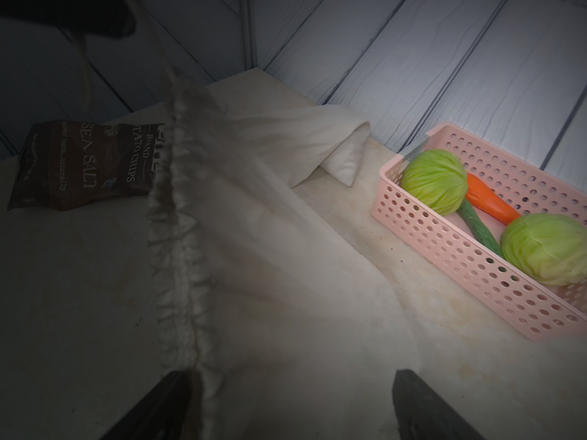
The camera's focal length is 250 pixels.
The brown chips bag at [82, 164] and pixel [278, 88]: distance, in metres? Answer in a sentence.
That's roughly 0.447 m.
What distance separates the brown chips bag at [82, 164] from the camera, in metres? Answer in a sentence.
It's 0.396 m away.
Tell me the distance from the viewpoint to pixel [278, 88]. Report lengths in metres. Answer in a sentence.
I'd say 0.638 m.
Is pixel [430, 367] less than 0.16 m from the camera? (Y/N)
N
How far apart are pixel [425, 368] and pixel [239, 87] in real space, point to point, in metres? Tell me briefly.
roughly 0.653 m
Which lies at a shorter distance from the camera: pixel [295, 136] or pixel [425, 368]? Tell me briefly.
Closer: pixel [425, 368]
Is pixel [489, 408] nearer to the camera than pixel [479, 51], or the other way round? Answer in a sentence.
That's pixel [489, 408].
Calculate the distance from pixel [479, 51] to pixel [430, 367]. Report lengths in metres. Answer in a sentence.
I get 0.430 m.
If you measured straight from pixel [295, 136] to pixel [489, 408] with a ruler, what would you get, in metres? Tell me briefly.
Around 0.412 m.
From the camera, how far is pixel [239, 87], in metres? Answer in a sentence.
I'd estimate 0.631 m.
